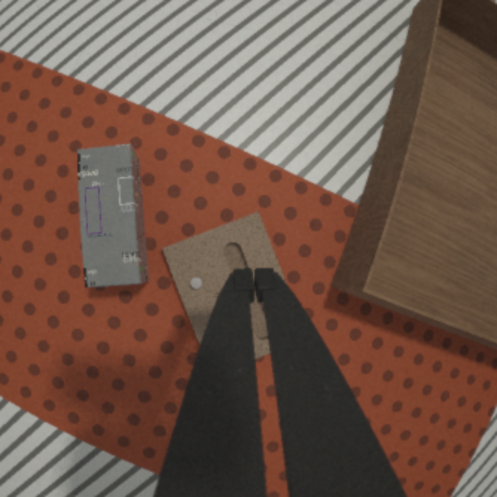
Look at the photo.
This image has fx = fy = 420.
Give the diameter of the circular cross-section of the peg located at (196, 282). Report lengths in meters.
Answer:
0.008 m.
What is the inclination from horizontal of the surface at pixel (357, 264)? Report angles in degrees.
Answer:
90°.
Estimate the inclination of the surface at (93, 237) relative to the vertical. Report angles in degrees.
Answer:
90°.
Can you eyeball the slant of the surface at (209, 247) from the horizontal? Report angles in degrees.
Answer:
0°.
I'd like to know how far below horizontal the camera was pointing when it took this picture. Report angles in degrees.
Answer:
83°.
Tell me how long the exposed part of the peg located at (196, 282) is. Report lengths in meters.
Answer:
0.007 m.
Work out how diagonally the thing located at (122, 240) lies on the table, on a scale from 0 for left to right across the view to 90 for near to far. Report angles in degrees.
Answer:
84°.
